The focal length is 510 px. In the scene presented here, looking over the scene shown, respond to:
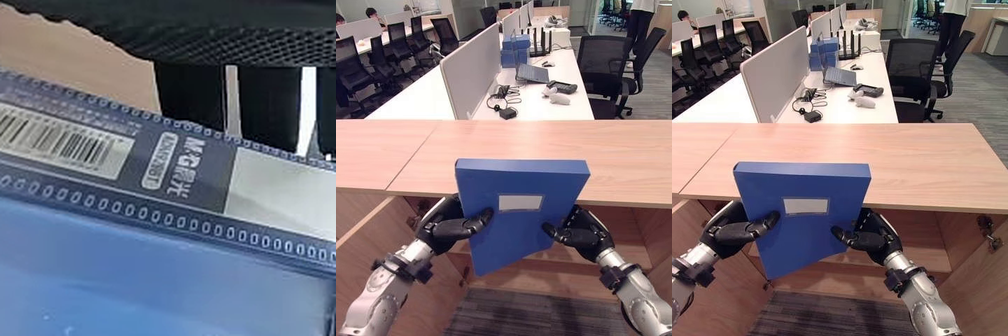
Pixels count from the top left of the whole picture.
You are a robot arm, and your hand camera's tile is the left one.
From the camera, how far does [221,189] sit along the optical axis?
108 millimetres

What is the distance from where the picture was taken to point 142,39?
9.2 cm

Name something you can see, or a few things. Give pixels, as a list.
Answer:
- blue folder [14, 286]

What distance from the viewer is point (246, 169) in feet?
0.370

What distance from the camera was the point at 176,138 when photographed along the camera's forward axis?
119 millimetres

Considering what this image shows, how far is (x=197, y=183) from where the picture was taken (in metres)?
0.109

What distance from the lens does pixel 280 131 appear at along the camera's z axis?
0.461 ft

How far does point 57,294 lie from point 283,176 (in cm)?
5.6

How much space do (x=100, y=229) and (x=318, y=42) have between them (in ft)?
0.178

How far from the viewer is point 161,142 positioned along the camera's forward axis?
0.386 ft

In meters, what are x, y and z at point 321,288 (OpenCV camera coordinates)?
(0.029, 0.024, 0.095)

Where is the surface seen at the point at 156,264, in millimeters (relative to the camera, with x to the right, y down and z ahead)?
(-2, 19, 106)

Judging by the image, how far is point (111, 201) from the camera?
106 millimetres
